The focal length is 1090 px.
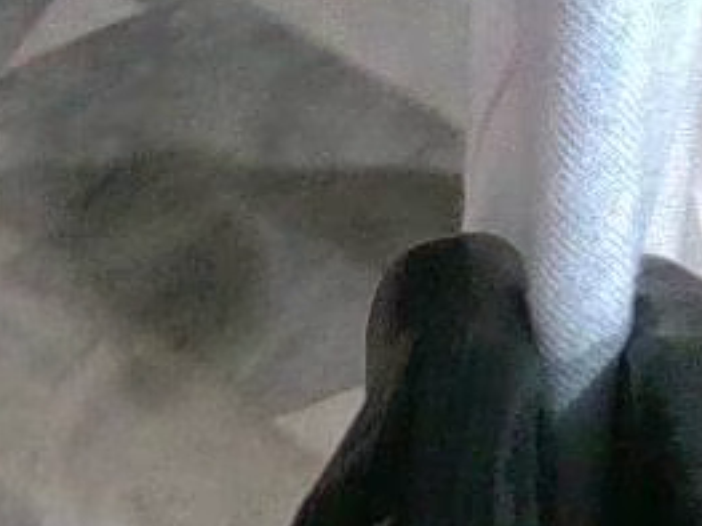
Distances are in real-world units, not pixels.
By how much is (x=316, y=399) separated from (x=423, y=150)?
23.0 cm

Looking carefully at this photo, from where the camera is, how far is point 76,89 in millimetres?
1002

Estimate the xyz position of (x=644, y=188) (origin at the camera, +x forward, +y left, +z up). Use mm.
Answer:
(72, -20, 5)

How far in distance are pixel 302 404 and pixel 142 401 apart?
0.418 feet

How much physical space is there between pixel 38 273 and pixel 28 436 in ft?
0.452

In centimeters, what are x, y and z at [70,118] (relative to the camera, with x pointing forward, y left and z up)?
(99.0, 24.5, 12.8)

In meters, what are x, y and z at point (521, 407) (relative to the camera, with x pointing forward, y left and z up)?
(0.065, -0.010, -0.009)

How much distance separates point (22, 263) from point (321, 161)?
0.263m

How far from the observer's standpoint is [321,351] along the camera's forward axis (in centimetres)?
87.2

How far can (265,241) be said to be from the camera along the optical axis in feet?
3.000

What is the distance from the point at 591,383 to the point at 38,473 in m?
0.851

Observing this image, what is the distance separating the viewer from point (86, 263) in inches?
36.75

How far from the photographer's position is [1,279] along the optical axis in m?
0.941

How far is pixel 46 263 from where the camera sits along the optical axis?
3.082ft

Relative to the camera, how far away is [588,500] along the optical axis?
75 mm

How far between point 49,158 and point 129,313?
0.169m

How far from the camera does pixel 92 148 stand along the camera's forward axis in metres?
0.976

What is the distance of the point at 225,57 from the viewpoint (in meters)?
0.990
